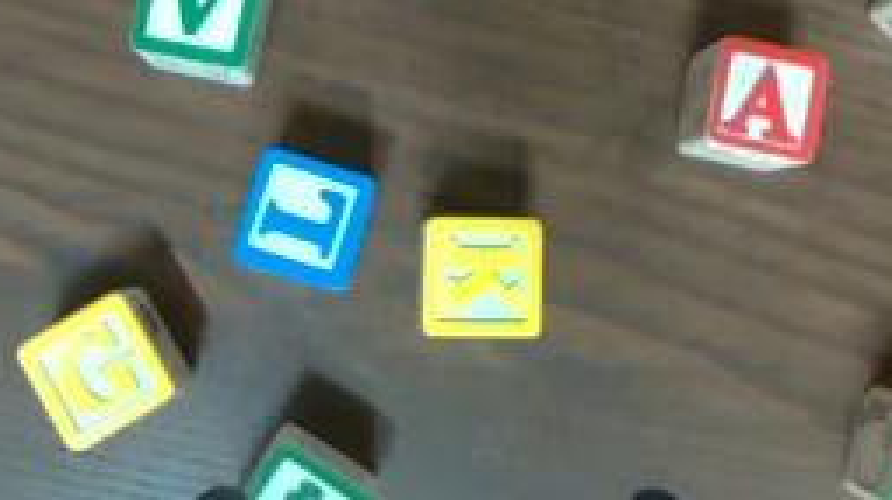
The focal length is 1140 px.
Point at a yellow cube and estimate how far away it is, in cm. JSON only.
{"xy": [480, 250], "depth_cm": 29.0}
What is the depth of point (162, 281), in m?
0.313
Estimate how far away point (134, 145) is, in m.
0.316
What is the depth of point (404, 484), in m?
0.313
